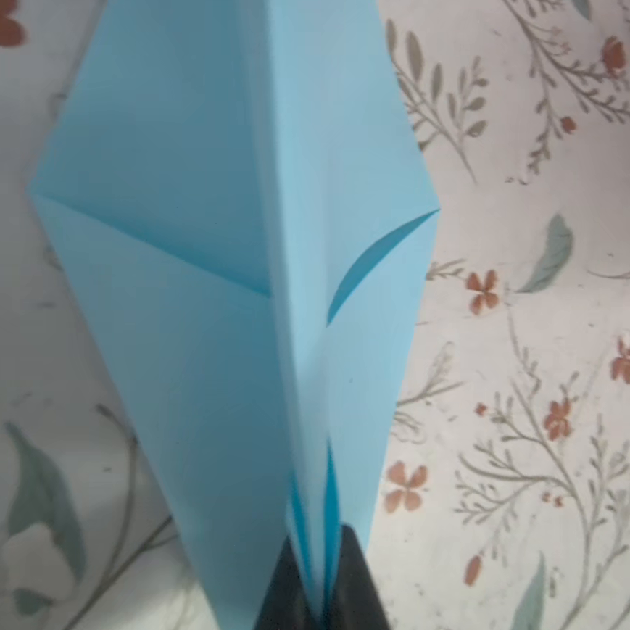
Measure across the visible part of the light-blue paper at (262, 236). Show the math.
Actual size ≈ 8.7 cm
Endpoints: (71, 286), (433, 193)
Size in the image = √((433 - 71)² + (286 - 193)²) = 374 px
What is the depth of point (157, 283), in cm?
9.9
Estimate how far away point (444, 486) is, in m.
0.135
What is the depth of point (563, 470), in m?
0.155
